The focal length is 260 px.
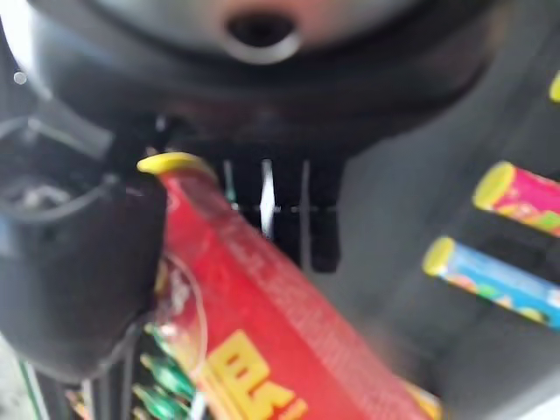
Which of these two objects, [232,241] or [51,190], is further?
[232,241]

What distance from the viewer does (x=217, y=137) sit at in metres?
0.078

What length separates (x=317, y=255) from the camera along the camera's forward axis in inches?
5.46

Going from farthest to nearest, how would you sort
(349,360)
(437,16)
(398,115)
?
(349,360), (398,115), (437,16)

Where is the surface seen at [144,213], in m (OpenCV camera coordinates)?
(-0.043, -0.002, 0.085)

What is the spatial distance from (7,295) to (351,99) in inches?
4.12

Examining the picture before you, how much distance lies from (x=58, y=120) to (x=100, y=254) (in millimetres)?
37

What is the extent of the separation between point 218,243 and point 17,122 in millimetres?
73

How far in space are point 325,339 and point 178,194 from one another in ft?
0.265

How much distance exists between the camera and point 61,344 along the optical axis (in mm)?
76

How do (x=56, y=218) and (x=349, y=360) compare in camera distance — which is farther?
(x=349, y=360)

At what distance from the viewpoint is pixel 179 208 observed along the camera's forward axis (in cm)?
9.8

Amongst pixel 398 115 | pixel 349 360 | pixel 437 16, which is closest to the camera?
pixel 437 16

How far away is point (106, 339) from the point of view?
8.6cm

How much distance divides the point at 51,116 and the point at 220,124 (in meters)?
0.044

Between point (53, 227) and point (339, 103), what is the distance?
0.083 metres

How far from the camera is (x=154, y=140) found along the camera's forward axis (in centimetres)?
7.9

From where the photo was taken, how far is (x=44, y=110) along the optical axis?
69 mm

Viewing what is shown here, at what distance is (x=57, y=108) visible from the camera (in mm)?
66

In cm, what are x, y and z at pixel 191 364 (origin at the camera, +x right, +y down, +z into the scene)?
(-3.0, 5.1, 9.2)

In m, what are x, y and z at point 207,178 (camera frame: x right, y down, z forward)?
(-0.029, -0.017, 0.107)

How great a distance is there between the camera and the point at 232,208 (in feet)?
0.360

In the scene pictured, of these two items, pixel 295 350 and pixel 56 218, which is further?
pixel 295 350
